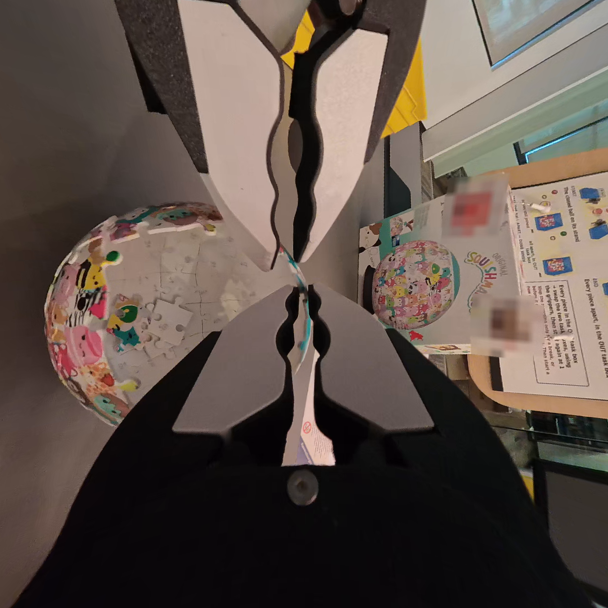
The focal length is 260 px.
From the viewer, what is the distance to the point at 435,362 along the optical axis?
7.931ft

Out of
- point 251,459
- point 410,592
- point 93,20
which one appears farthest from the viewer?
point 93,20

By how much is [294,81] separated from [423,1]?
0.048 meters

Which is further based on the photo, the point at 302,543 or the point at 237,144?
the point at 237,144

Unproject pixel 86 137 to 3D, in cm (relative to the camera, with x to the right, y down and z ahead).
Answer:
(-15.4, -11.8, 18.8)

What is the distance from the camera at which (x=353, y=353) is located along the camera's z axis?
3.39 inches

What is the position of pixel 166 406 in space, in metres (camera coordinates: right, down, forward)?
(-0.036, 0.027, 0.070)

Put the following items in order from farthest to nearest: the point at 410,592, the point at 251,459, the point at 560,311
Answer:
the point at 560,311
the point at 251,459
the point at 410,592

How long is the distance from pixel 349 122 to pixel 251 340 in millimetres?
90

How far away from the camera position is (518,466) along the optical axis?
13.610 ft

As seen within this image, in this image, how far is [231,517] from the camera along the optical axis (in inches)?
1.83

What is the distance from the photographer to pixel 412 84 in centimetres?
43.6

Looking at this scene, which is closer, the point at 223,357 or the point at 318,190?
the point at 223,357

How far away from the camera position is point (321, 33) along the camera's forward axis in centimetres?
9.9

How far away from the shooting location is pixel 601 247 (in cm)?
32.0

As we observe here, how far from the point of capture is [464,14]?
2.172 metres

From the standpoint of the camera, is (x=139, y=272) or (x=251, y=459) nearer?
(x=251, y=459)

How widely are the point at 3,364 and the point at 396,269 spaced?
370 mm

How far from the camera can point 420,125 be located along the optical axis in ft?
10.235

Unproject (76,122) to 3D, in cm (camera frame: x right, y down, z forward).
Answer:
(-15.8, -12.6, 18.5)

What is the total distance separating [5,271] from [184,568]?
198 millimetres

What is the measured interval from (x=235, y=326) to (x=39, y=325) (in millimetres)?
145

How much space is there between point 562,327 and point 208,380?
1.359 feet
